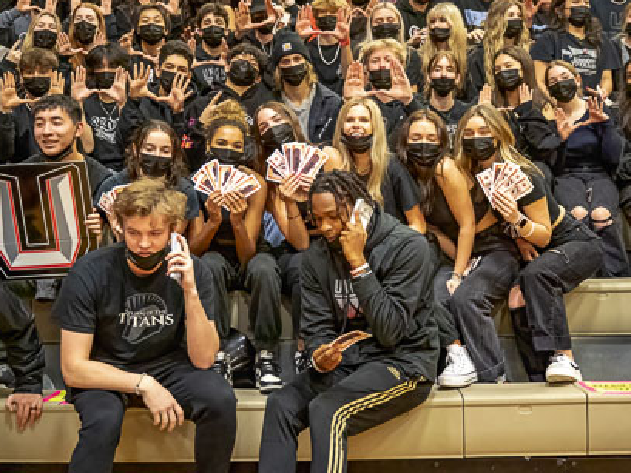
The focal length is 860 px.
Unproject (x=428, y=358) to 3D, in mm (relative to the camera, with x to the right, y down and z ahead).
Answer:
(446, 481, 3427)

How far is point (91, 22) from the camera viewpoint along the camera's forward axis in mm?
5910

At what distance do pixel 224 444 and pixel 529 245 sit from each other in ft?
5.50

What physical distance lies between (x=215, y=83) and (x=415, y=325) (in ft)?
8.63

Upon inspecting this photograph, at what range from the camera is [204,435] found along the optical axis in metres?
3.27

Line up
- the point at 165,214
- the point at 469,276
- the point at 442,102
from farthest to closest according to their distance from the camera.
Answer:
the point at 442,102 → the point at 469,276 → the point at 165,214

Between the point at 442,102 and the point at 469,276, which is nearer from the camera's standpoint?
the point at 469,276

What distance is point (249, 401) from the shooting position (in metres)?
3.53

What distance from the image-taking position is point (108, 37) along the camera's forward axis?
6873 millimetres

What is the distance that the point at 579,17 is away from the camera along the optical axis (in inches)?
220

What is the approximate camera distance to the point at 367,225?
3405mm

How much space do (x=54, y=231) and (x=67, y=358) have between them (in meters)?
0.96

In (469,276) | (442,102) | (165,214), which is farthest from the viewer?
(442,102)

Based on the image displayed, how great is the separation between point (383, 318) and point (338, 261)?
0.31 meters

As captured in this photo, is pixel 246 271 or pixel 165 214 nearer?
pixel 165 214

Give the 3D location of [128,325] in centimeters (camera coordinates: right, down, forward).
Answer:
(-71, 34, 331)

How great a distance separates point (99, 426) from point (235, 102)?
6.59ft

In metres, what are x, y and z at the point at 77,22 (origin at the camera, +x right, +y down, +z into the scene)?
(-1.64, -1.48, 5.90)

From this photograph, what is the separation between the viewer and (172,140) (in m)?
4.05

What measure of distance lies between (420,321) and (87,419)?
132 cm

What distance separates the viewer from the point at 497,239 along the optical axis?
411cm

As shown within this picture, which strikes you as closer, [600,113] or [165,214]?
[165,214]

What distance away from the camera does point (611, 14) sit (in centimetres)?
642
